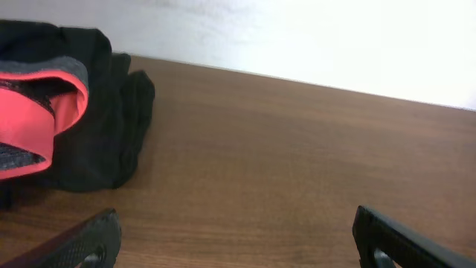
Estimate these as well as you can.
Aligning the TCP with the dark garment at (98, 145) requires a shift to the left.
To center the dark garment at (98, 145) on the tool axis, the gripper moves 0.15 m to the left and 0.05 m down.
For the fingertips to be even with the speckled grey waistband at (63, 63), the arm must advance 0.18 m.
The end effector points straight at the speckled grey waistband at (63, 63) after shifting 0.18 m to the left and 0.03 m up.
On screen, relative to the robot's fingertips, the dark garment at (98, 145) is higher.
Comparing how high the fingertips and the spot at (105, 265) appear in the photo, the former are higher.
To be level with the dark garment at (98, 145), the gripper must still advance 0.16 m.
